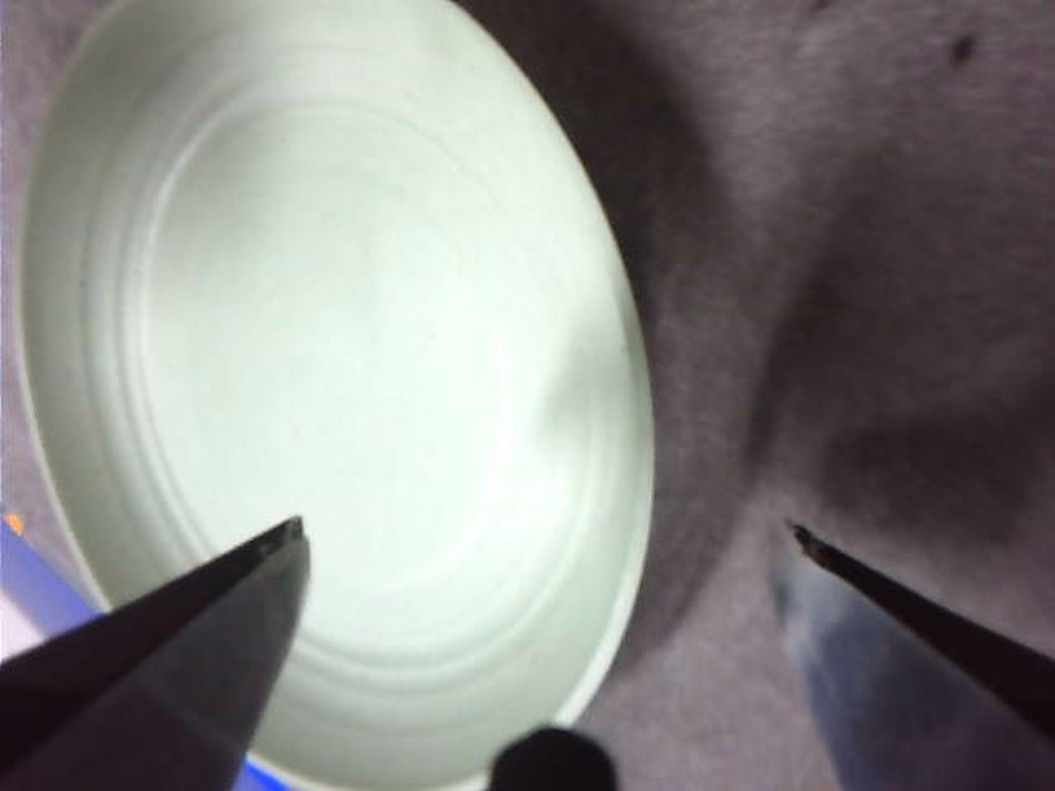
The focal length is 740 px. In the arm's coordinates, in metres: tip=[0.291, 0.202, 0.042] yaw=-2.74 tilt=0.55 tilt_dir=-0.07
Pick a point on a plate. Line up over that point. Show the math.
Plate: at (323, 292)
Spot straight below the gripper: (590, 507)
Offset right in the image ≈ -0.077 m
Offset up in the image ≈ 0.044 m
Image right, in the arm's axes = (cos(yaw), sin(yaw)) = (cos(-2.74), sin(-2.74)) = (-0.920, -0.391)
Image up, in the arm's axes = (-sin(yaw), cos(yaw)) = (0.391, -0.920)
Move = offset right × image right + offset up × image up = -0.077 × (-0.920, -0.391) + 0.044 × (0.391, -0.920) = (0.088, -0.010) m
New position = tip + move = (0.291, 0.202) + (0.088, -0.010) = (0.379, 0.192) m
Length of the move = √(0.088² + (-0.010)²) = 0.089 m
Lined up before moving (within 0.02 m)? 0.089 ≥ 0.02, so no
